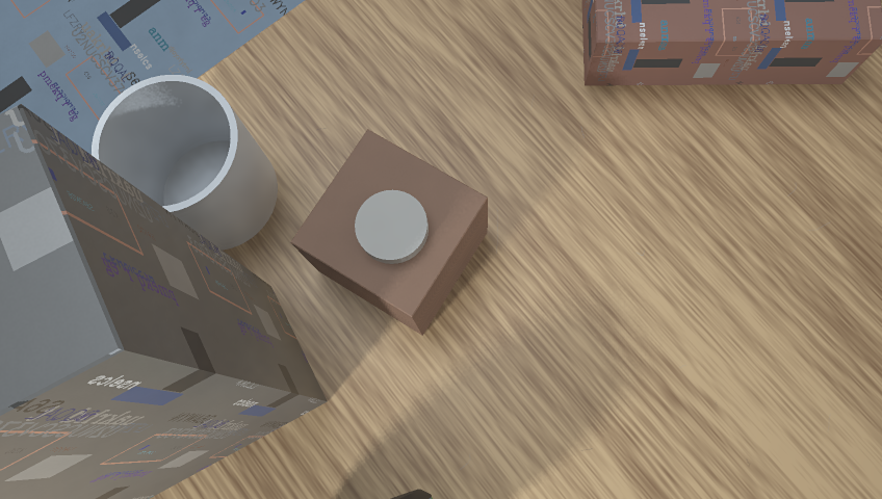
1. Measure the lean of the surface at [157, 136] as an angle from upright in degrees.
1
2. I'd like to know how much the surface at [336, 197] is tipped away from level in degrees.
0
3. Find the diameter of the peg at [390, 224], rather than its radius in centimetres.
3.4
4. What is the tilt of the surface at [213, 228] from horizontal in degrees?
89
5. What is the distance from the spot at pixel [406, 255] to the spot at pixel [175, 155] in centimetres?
17.1
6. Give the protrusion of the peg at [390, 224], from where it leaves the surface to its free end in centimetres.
0.8
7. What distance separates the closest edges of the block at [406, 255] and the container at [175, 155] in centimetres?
4.0
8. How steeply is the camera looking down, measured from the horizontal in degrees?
75
